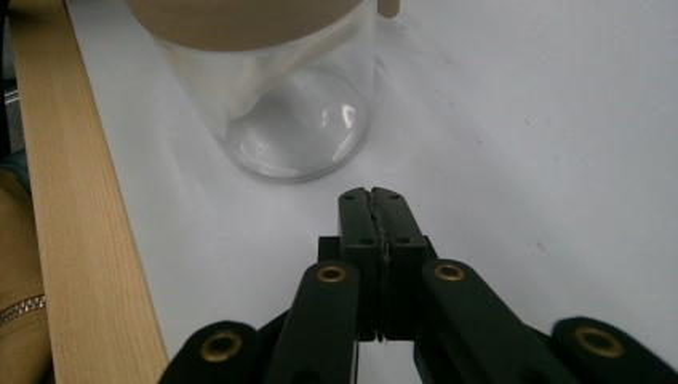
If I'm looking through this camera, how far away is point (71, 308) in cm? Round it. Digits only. 14
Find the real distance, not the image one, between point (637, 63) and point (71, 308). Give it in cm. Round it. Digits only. 30
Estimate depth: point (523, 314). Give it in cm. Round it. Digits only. 13
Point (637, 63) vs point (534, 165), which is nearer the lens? point (534, 165)
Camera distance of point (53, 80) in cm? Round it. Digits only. 20
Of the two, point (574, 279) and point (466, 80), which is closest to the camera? point (574, 279)
